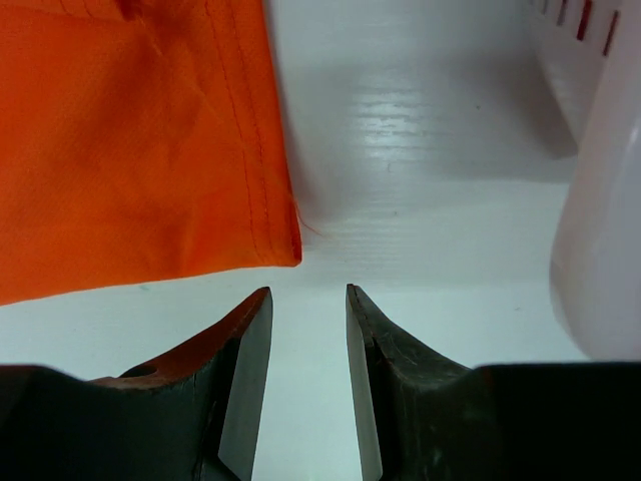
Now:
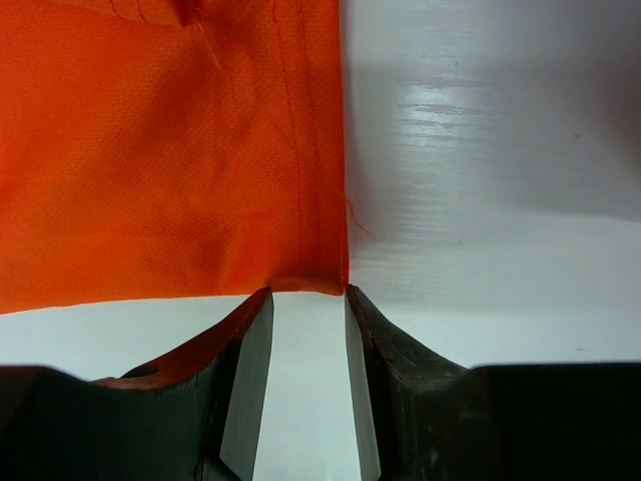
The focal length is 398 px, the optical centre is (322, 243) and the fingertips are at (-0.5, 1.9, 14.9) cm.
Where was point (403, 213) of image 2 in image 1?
[341, 188]
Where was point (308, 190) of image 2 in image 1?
[254, 170]
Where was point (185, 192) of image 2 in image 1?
[142, 178]
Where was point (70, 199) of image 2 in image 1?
[32, 189]
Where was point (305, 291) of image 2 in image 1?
[261, 267]
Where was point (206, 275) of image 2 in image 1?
[168, 258]
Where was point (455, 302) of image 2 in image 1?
[399, 272]
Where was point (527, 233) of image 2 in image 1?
[452, 201]
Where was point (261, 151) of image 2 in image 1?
[209, 135]
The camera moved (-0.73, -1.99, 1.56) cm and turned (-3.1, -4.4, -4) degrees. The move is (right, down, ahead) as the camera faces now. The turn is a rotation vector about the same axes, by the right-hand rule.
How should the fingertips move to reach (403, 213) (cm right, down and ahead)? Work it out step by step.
Same point in image 1: (341, 188)
Lens distortion: small
Without the rotation = (341, 188) rotated by (3.1, 4.4, 4) degrees = (377, 168)
Parallax in y = 168 - 213 = -45 px
Pixels from centre = 168 - 243 = -75 px
Depth = (focal length * move down - pixels from centre * move ahead) / parallax = (398 * (-1.99) - (-75) * 1.56) / (-45) = (-792.02 - (-117)) / (-45) = -675.02 / (-45) = 15.0 cm
Right of the camera = (x - centre x) * depth / focal length = (403 - 322) * 15.0 / 398 = 3.1 cm
Down from the camera = (y - centre y) * depth / focal length = (213 - 243) * 15.0 / 398 = -1.1 cm
Offset = (right, down, depth) - fingertips = (3.1, -1.1, 15.0) - (-0.5, 1.9, 14.9) = (3.6, -3.0, 0.1) cm
Between the fingers? no
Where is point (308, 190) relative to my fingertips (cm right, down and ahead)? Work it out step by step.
Same point in image 1: (254, 170)
Lens distortion: small
Without the rotation = (254, 170) rotated by (3.1, 4.4, 4) degrees = (290, 145)
Parallax in y = 145 - 190 = -45 px
Pixels from centre = 145 - 243 = -98 px
Depth = (focal length * move down - pixels from centre * move ahead) / parallax = (398 * (-1.99) - (-98) * 1.56) / (-45) = (-792.02 - (-152.88)) / (-45) = -639.14 / (-45) = 14.2 cm
Right of the camera = (x - centre x) * depth / focal length = (308 - 322) * 14.2 / 398 = -0.5 cm
Down from the camera = (y - centre y) * depth / focal length = (190 - 243) * 14.2 / 398 = -1.9 cm
Offset = (right, down, depth) - fingertips = (-0.5, -1.9, 14.2) - (-0.5, 1.9, 14.9) = (0.0, -3.8, -0.7) cm
Between the fingers? no
